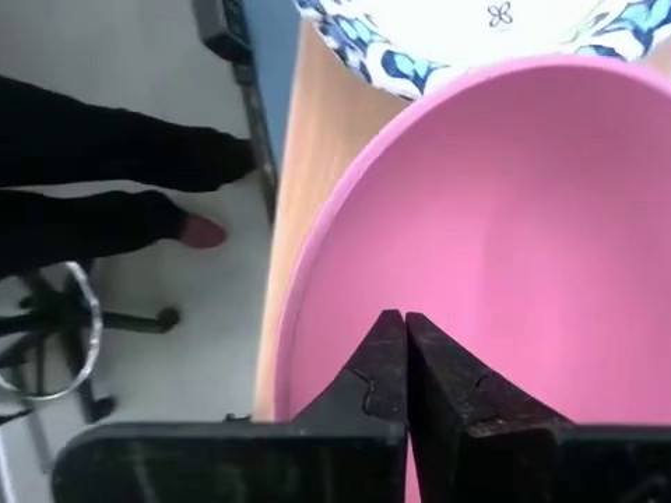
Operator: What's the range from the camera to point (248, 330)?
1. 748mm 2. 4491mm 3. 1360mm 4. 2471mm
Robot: 3.
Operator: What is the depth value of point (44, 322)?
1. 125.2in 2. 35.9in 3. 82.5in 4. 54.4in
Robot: 4.
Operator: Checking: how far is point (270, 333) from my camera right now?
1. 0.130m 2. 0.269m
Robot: 2.
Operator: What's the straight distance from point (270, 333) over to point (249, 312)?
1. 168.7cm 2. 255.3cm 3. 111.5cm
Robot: 3.
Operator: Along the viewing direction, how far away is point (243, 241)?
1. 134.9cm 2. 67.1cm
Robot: 1.
